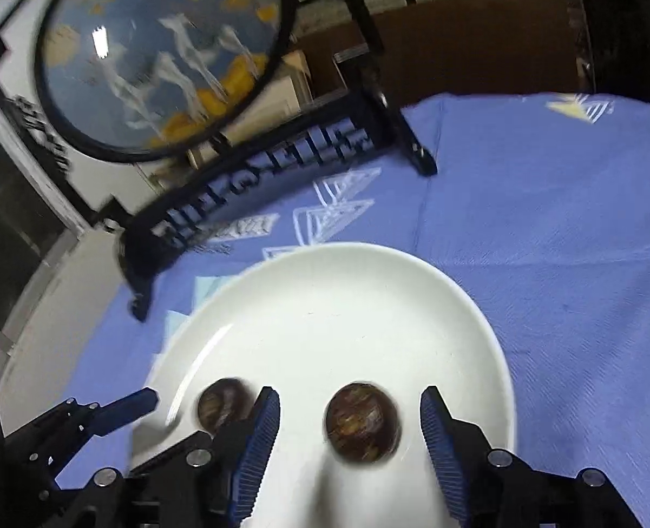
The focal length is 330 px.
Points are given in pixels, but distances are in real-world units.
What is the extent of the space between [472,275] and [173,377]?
24.2 centimetres

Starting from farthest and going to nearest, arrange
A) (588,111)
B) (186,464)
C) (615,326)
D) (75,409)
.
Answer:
(588,111)
(75,409)
(615,326)
(186,464)

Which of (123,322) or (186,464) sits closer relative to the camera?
(186,464)

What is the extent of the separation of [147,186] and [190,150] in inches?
44.49

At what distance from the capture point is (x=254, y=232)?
1.247 feet

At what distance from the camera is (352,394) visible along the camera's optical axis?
0.159 metres

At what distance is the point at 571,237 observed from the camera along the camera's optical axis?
195 millimetres

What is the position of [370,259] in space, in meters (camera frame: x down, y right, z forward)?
(-0.003, 0.030, 0.217)

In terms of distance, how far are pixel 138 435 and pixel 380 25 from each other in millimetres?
1083

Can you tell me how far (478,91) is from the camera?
0.830 m

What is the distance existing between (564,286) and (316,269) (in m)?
0.173

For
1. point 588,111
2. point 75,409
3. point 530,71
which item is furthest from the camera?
point 530,71

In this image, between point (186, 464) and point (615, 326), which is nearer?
point (186, 464)

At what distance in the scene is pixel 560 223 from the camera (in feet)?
0.684

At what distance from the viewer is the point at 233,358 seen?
24.3 centimetres

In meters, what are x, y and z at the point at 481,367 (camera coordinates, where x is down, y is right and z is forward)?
(0.047, 0.073, 0.139)

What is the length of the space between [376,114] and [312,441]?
329 mm

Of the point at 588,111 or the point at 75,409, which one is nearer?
the point at 75,409

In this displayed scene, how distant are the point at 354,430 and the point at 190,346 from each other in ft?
0.535

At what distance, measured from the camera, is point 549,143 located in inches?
11.02

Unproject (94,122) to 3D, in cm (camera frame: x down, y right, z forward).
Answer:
(-17.2, -26.4, 29.1)

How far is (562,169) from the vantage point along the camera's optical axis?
0.245m

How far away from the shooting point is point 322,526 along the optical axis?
0.443 ft
